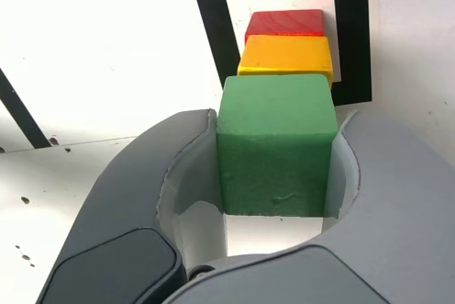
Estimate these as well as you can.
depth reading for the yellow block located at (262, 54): 165 mm
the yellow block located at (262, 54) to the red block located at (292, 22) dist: 44 mm
